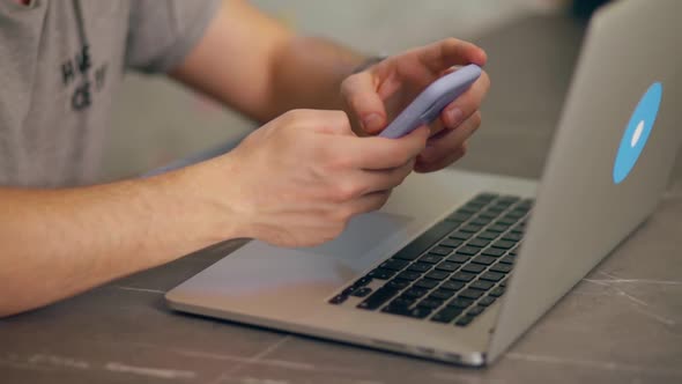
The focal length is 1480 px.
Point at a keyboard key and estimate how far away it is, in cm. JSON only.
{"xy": [425, 241], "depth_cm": 133.4}
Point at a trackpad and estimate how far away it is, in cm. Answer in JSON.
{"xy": [365, 236], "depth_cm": 134.7}
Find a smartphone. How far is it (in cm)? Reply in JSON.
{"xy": [432, 101], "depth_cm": 120.0}
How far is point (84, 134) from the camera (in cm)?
165.2
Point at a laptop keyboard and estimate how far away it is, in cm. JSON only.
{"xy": [450, 265], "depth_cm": 126.9}
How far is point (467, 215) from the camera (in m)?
1.42
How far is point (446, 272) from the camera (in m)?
1.25
